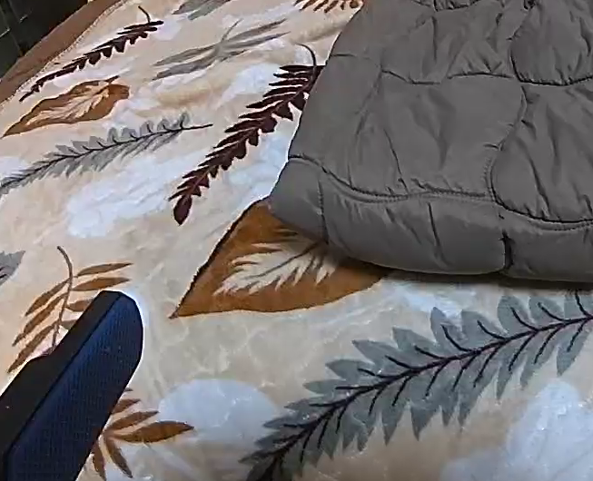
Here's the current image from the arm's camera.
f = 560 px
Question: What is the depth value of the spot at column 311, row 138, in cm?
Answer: It's roughly 31.9 centimeters from the lens.

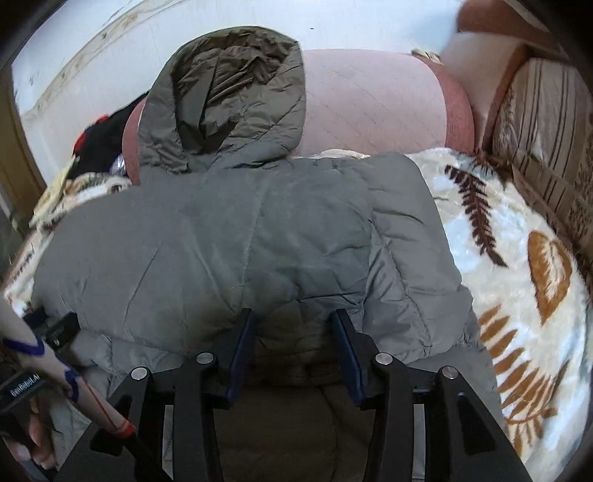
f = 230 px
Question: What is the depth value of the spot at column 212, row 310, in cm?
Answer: It's roughly 11.7 centimeters from the lens.

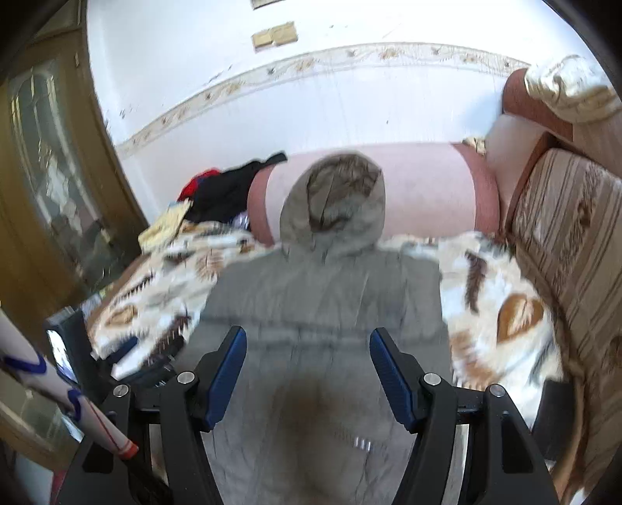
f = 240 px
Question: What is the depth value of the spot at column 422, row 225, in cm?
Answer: It's roughly 60.4 centimeters from the lens.

